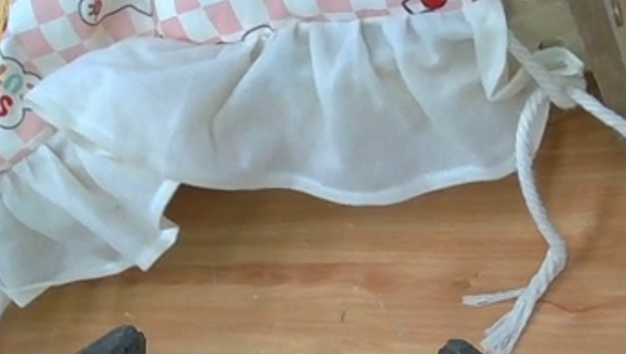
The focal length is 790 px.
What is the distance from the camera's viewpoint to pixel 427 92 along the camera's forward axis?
13.27 inches

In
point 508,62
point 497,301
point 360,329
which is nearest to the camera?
point 508,62

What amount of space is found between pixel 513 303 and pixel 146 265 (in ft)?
0.636

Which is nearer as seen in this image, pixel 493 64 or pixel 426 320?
pixel 493 64

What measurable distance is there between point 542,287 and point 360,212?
124mm

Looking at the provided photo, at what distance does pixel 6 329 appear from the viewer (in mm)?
581

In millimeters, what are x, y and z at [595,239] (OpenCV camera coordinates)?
(141, 32, 388)

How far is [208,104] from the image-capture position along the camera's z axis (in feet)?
1.171

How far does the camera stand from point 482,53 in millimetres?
324

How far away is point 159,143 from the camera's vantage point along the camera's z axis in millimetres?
356

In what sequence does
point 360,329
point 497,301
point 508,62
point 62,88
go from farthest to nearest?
point 360,329, point 497,301, point 62,88, point 508,62

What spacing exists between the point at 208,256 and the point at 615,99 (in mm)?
276

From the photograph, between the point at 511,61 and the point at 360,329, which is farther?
the point at 360,329

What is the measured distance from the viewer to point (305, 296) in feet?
1.506

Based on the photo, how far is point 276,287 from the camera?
1.552 feet

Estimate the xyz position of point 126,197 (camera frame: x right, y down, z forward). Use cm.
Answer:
(-9.3, 1.1, 39.5)

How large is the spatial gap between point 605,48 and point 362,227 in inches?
7.56

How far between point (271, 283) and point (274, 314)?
0.068 ft

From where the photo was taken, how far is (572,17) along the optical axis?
0.311 metres

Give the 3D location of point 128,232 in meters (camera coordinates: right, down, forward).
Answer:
(-0.097, 0.030, 0.412)

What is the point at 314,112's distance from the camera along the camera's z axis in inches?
14.27

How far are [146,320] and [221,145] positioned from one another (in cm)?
19.5

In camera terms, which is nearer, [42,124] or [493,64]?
[493,64]
